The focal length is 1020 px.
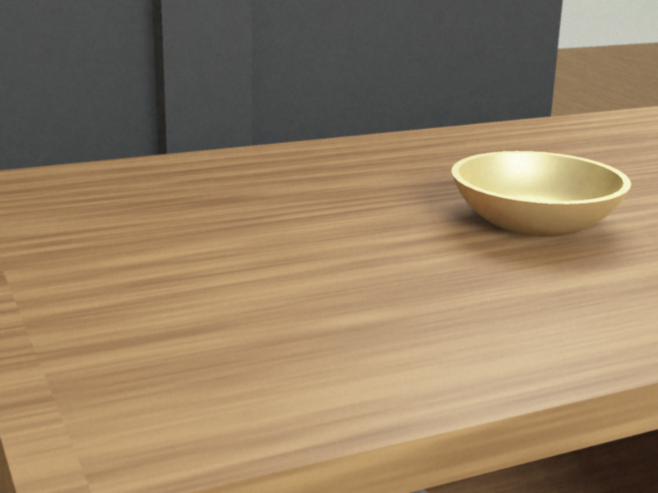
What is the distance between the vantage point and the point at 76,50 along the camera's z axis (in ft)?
2.010

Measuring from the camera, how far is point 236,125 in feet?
2.096

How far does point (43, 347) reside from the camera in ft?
1.111

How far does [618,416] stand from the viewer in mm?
323

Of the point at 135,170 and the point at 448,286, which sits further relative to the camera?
the point at 135,170

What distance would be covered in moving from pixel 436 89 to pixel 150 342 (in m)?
0.418

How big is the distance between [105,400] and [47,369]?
1.16 inches

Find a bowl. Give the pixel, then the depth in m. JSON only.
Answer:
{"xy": [539, 185], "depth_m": 0.487}

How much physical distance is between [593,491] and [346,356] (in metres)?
0.279

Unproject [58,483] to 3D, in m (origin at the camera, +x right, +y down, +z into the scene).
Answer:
(-0.071, 0.062, 0.266)

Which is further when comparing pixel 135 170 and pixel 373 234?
pixel 135 170

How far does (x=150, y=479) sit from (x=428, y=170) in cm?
30.6

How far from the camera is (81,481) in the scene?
0.267 m

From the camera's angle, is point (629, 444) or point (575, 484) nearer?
point (575, 484)

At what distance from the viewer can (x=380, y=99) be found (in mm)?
699

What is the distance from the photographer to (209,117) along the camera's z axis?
0.631 meters

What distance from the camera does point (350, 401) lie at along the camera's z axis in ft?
1.017

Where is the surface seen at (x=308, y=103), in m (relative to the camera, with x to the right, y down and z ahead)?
(-0.013, -0.095, 0.681)
